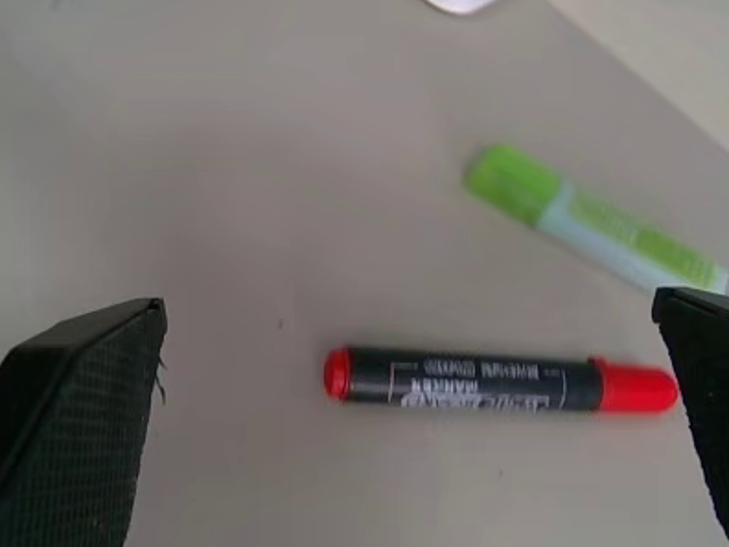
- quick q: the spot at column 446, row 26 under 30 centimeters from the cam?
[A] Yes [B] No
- [B]
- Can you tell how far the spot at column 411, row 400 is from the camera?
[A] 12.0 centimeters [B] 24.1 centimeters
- [B]
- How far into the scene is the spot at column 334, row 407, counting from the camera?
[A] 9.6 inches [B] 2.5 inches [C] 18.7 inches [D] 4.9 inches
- [A]
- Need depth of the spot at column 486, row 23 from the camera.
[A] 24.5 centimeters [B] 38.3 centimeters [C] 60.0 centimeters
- [B]
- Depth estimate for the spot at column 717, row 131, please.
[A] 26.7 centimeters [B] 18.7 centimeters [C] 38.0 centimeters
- [C]
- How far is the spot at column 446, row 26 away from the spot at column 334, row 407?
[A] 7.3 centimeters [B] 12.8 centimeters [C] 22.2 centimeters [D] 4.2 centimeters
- [C]
